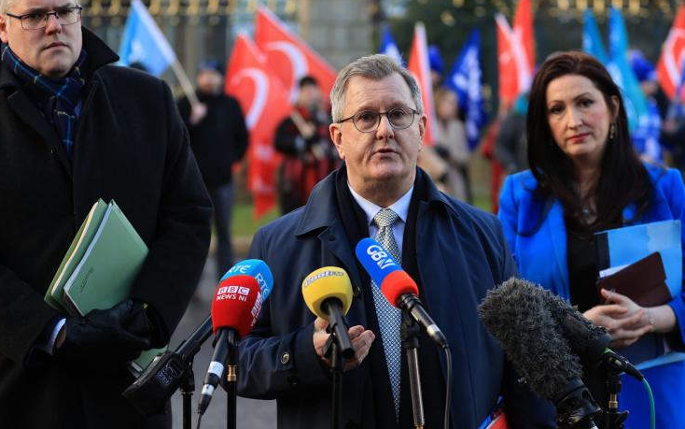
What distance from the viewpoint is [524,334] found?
5.60m

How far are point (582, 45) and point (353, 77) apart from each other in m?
25.4

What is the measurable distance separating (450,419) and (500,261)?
770mm

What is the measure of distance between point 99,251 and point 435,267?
108 centimetres

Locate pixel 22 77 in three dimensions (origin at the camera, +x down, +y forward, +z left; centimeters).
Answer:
(-40, 715, 94)

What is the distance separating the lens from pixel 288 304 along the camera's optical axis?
6334mm

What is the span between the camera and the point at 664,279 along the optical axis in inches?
297

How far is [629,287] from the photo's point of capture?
7.49 m

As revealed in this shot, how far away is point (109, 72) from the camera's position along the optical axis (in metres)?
7.52

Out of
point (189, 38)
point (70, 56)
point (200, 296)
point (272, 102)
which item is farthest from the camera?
point (189, 38)

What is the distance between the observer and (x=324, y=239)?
635cm

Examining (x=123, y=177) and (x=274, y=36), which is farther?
(x=274, y=36)

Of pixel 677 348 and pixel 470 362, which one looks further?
pixel 677 348

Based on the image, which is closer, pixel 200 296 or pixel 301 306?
pixel 301 306

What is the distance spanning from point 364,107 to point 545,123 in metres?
1.67

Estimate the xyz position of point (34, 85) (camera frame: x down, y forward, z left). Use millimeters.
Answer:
(-380, 7153, 907)

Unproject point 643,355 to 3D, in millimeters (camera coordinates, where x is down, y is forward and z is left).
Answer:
(438, 7526, -935)

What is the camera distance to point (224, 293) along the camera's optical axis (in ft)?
17.4

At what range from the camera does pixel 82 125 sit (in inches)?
281

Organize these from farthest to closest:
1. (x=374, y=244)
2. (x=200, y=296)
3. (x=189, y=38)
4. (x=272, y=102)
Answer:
(x=189, y=38) > (x=272, y=102) > (x=200, y=296) > (x=374, y=244)

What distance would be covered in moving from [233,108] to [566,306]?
54.1ft

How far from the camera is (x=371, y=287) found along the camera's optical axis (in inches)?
249

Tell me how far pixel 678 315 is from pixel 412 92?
1.47 metres
